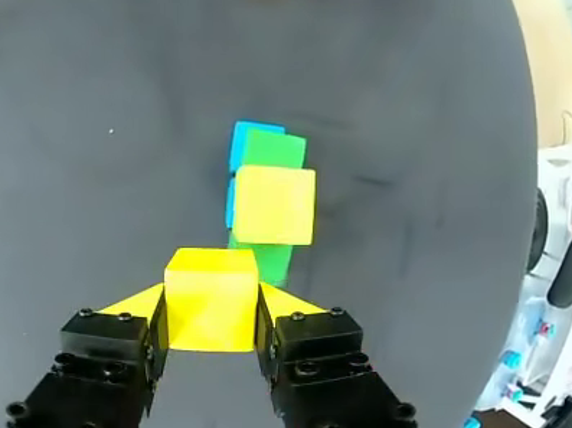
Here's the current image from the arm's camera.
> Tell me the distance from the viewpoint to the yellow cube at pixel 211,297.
~0.090 m
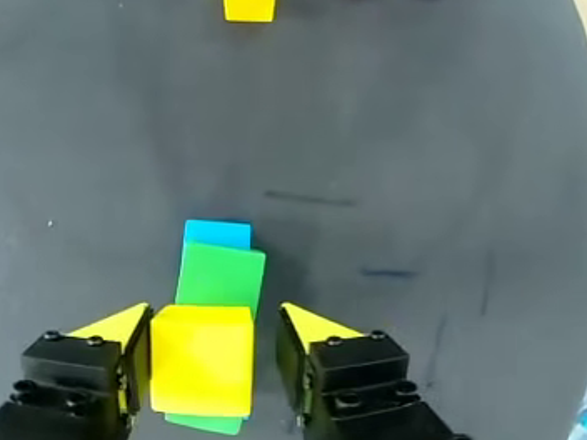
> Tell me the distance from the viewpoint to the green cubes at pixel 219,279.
~0.125 m
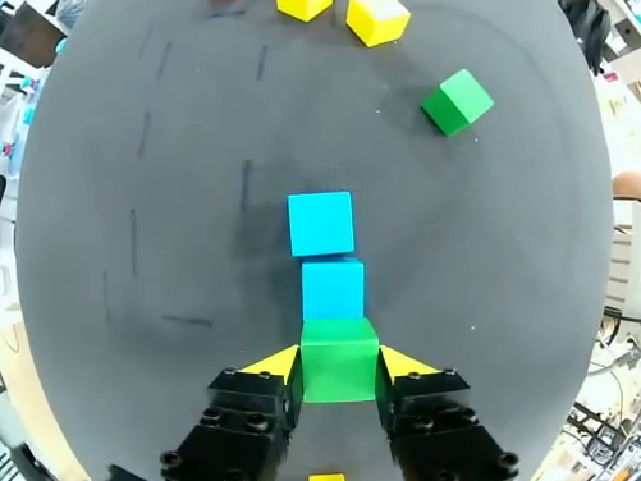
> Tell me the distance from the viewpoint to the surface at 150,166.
~0.153 m
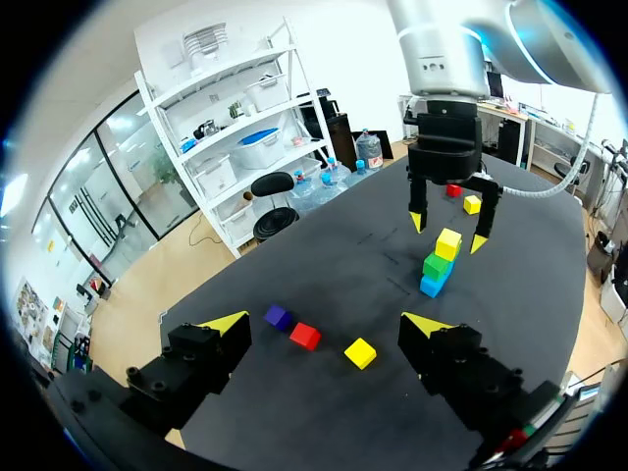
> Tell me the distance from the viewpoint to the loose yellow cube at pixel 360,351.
~0.238 m
